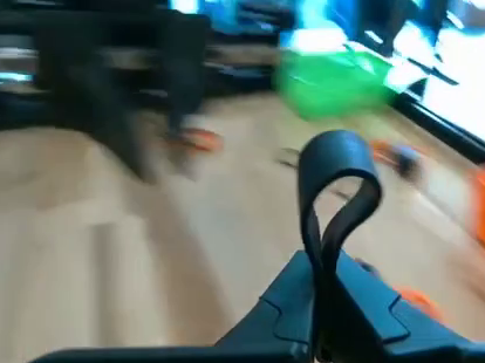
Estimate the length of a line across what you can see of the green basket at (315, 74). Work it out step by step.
Actual size ~ 14.9 cm
Edges: (278, 86), (385, 78)
Size in pixels = sqrt((385 - 278)**2 + (86 - 78)**2) = 107 px
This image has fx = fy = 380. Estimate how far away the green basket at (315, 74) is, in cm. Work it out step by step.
Depth = focal length * actual size / size in pixels = 380 * 14.9 / 107 = 52.9 cm
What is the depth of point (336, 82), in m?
0.483
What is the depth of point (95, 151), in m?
0.436
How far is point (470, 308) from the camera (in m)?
0.278
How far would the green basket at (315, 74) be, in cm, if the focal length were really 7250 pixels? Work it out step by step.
Depth = focal length * actual size / size in pixels = 7250 * 14.9 / 107 = 1009.6 cm
